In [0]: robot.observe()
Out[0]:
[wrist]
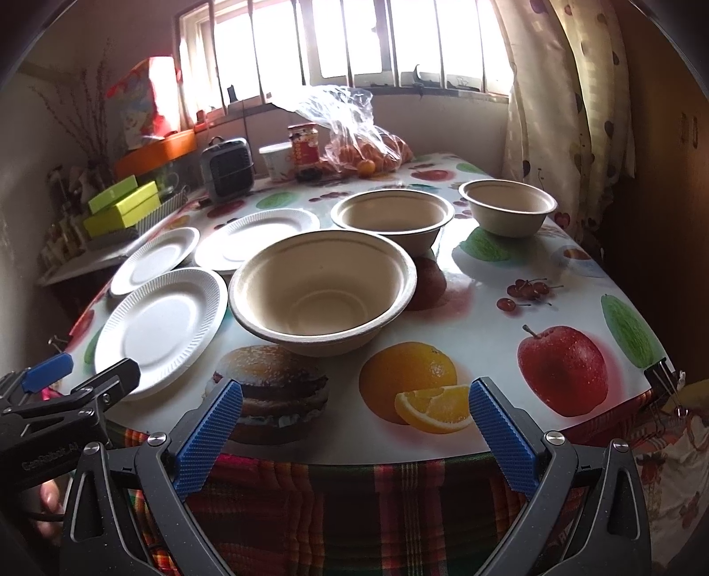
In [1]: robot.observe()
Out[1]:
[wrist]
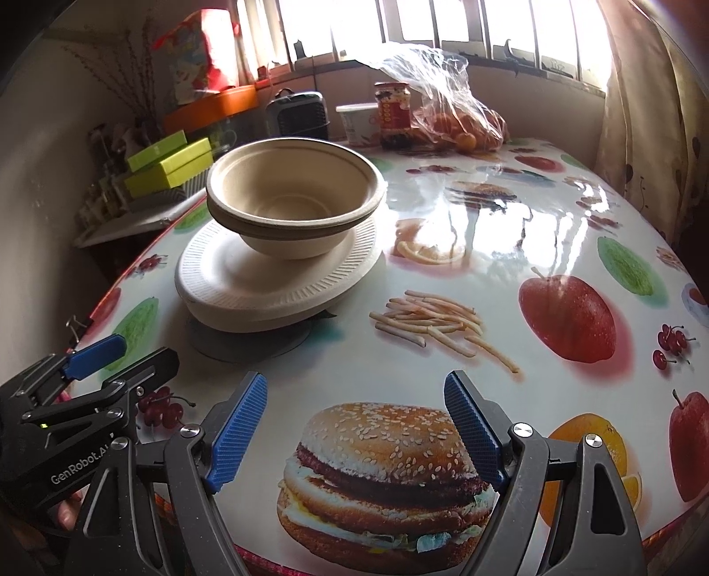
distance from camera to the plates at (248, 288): 0.19 m
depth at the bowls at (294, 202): 0.23 m
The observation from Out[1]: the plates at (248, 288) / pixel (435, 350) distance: 0.13 m
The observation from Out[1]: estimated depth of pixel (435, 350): 0.15 m
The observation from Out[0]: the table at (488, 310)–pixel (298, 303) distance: 0.16 m
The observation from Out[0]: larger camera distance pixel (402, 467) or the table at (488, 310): The table at (488, 310)
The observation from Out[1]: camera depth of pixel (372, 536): 0.08 m
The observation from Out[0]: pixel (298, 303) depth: 0.23 m
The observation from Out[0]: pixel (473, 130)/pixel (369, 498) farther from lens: Pixel (473, 130)
